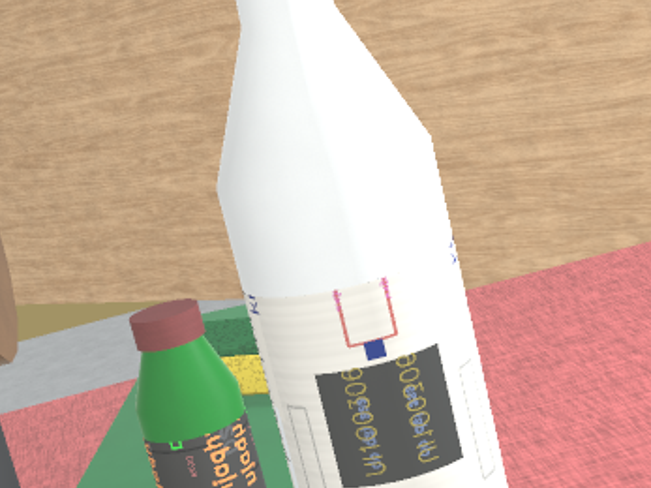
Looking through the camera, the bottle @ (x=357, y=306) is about 49.3 centimetres away.
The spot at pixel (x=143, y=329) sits 61.9 centimetres from the camera.
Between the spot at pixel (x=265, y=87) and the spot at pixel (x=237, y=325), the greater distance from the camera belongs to the spot at pixel (x=237, y=325).
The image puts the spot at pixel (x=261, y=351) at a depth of 52.1 centimetres.
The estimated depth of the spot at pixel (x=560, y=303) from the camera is 95.0 centimetres.
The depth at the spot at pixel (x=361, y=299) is 49.2 centimetres.
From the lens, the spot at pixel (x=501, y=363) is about 86.1 centimetres away.
